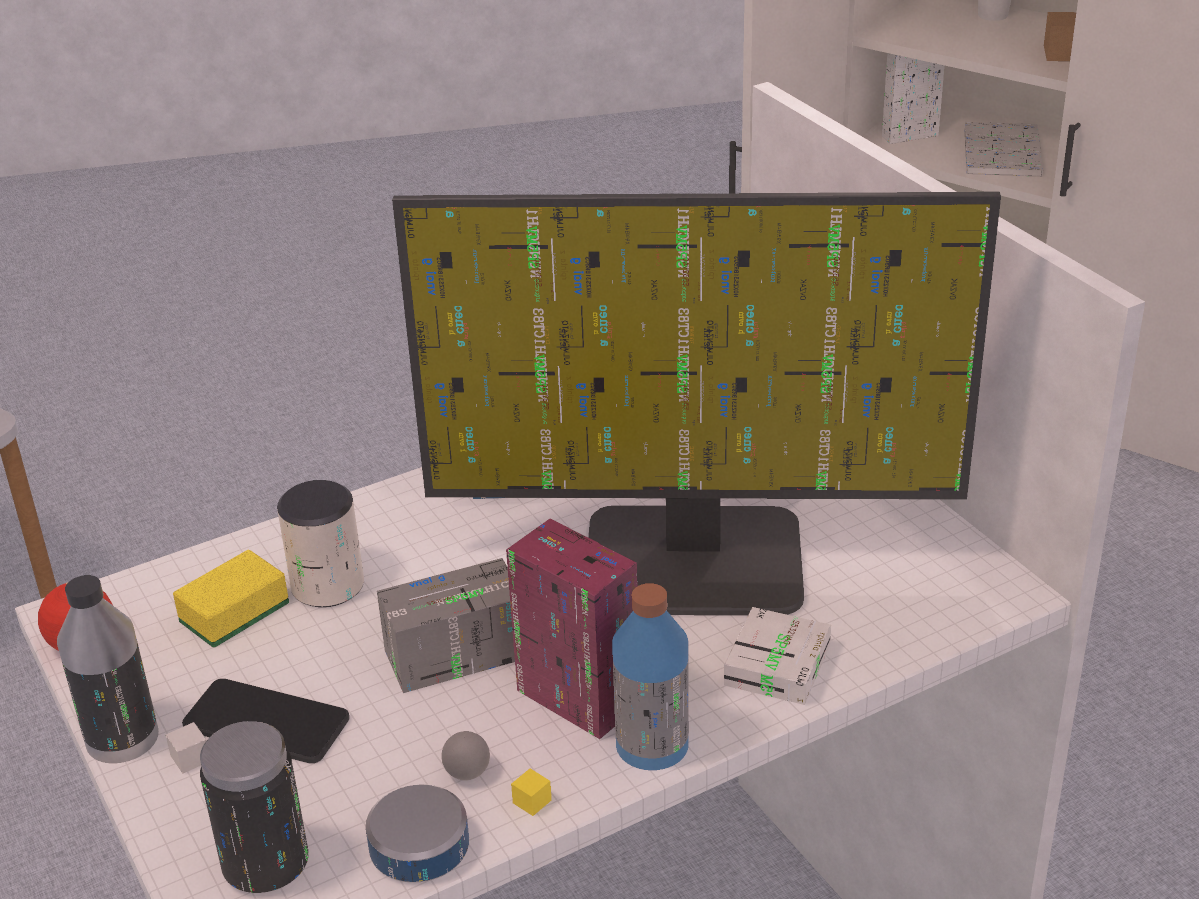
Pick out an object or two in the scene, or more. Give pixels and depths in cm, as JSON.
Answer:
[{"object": "bottle", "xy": [651, 683], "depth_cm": 148.3}, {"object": "monitor", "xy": [697, 364], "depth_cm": 163.8}]

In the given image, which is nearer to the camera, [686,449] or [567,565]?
[567,565]

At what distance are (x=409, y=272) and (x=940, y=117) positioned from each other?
1.990 metres

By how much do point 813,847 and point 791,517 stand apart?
751 mm

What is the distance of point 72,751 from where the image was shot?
2.645 m

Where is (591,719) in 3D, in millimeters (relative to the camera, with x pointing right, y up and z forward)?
(-8, -244, 1569)

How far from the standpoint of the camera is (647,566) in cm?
176.2

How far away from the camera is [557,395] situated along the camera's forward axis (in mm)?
1666

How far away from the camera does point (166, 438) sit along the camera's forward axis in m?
3.334

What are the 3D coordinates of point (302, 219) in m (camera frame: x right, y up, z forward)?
(-0.695, 0.538, 4.064)

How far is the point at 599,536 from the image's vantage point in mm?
1805

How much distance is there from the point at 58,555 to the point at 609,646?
1.791m

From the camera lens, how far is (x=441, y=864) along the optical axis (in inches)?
56.62

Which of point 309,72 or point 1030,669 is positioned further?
point 309,72

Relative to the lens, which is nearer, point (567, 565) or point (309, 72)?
point (567, 565)

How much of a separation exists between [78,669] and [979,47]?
2.114 m

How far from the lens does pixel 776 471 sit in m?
1.705

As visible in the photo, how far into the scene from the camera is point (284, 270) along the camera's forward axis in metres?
3.865
